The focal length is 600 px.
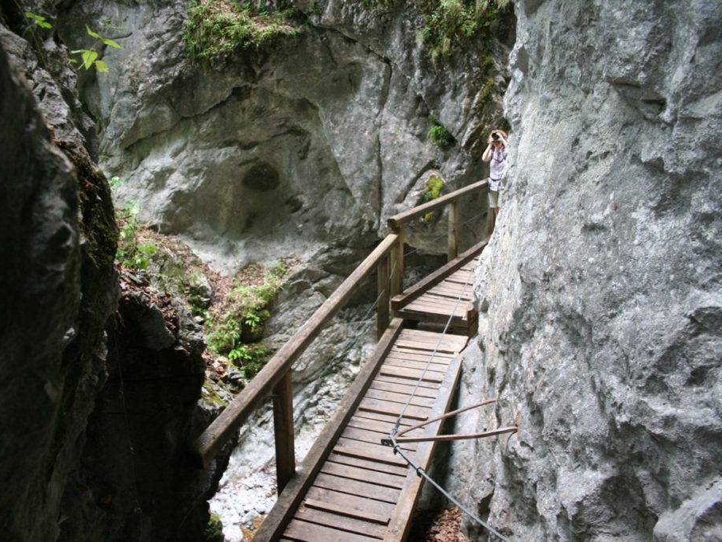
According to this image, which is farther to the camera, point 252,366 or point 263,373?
point 252,366

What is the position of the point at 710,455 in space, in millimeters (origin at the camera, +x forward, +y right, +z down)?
(2101, 1212, 641)

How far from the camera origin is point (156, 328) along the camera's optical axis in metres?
2.99

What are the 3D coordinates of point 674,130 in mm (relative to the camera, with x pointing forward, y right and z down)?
(2405, 1246, -557)

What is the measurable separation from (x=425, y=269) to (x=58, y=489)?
10048 millimetres

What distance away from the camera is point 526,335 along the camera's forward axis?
3.75 m

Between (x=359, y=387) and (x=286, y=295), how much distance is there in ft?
20.3

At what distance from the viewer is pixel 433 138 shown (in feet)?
33.1

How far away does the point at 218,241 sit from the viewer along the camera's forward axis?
1245cm

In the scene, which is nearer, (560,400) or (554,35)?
(560,400)

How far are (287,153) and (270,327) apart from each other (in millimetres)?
3611

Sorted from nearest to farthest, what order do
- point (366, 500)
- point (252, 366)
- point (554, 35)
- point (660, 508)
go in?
point (660, 508) < point (554, 35) < point (366, 500) < point (252, 366)

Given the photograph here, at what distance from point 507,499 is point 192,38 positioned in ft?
32.7

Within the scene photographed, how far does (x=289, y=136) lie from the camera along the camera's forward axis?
12.2 meters

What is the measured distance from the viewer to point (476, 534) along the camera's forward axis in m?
4.73

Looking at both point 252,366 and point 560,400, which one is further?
point 252,366

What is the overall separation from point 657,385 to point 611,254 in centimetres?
65

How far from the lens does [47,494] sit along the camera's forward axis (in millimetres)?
2073

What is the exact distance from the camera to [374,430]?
5.35 m

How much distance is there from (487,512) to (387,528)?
74 centimetres

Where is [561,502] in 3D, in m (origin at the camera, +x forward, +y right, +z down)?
(2.89, 0.96, 1.11)

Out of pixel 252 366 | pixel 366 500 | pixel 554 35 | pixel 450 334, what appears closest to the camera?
pixel 554 35

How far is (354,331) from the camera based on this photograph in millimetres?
11734
